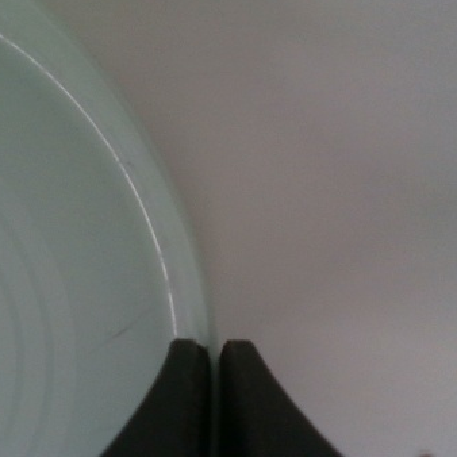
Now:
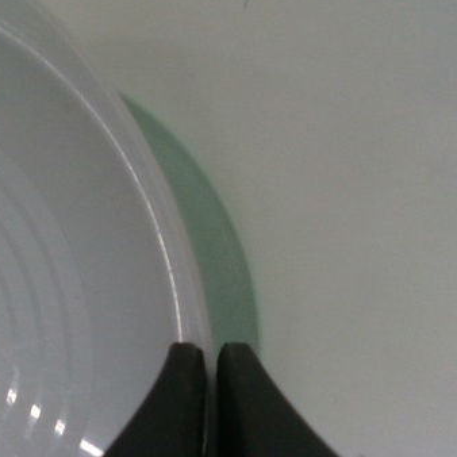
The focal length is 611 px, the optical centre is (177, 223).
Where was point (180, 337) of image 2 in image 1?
[141, 320]
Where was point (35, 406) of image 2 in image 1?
out of view
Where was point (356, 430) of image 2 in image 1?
[391, 407]
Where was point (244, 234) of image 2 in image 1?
[213, 159]
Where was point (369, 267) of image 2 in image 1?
[397, 185]
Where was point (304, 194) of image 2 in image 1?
[297, 89]
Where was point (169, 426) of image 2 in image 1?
on the gripper
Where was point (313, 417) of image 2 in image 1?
[331, 397]
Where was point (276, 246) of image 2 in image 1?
[262, 172]
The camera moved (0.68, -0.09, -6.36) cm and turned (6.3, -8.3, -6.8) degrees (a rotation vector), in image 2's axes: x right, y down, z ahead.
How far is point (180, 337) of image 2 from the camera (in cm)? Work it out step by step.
Match in image 1: (141, 320)
Lens distortion: small
With the camera's turn undone = (141, 320) rotated by (-6.3, 8.3, 6.8) degrees = (214, 391)
Shift in y = 391 - 337 = 54 px
Pixels from centre = 391 - 223 = 168 px
Depth = (focal length * move down - pixels from centre * move ahead) / shift = (611 * (-0.09) - 168 * (-6.36)) / 54 = (-54.99 - (-1068.48)) / 54 = 1013.49 / 54 = 18.8 cm
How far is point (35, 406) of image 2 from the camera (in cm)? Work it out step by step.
Match in image 1: out of view, so can't triangulate
Depth ≈ 15.9 cm
